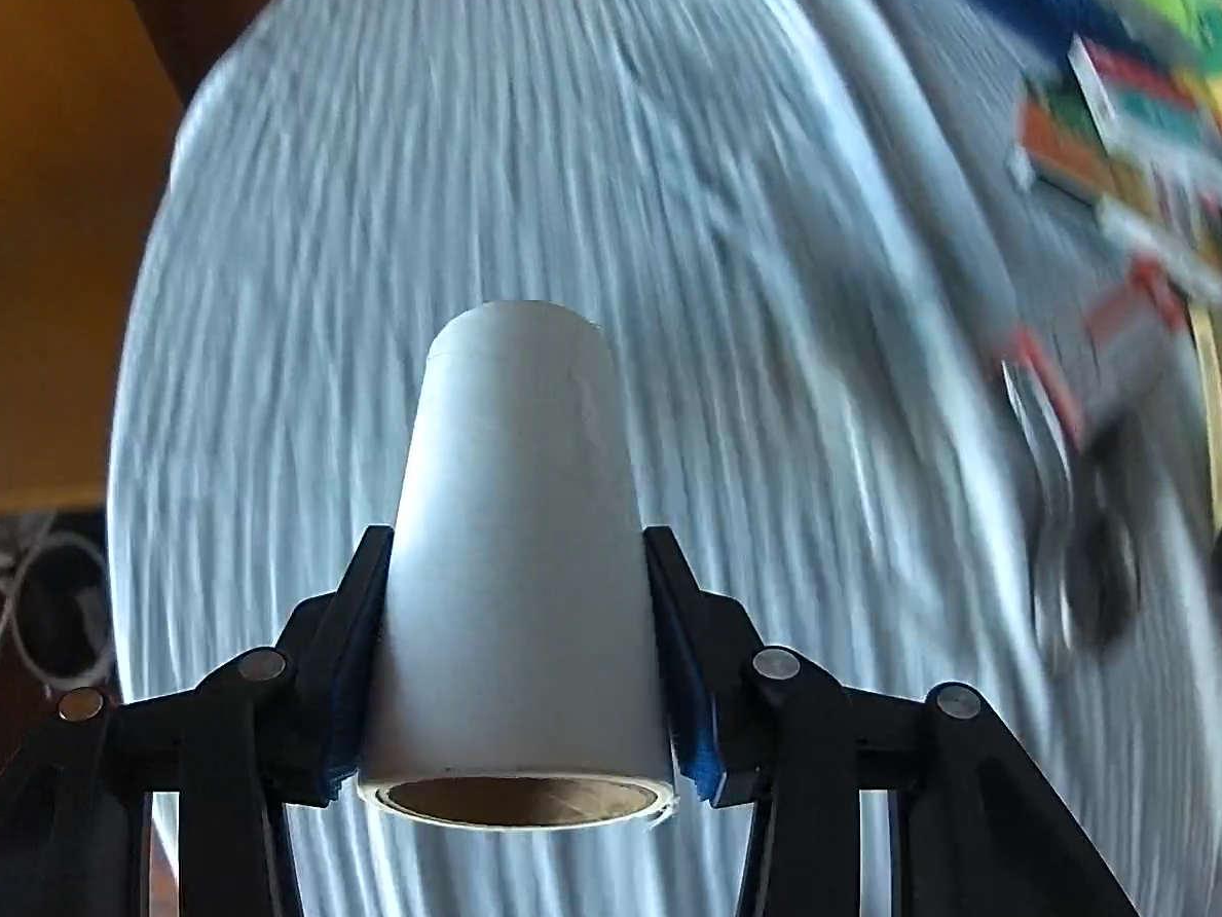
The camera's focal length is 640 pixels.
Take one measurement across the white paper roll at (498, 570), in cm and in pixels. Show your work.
Real size ≈ 4.1 cm
Endpoints: (386, 585), (643, 552)
Apparent size = √((643 − 386)² + (585 − 552)²) = 259 px
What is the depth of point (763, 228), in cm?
20.0
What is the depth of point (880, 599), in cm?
14.8
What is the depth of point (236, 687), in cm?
6.9
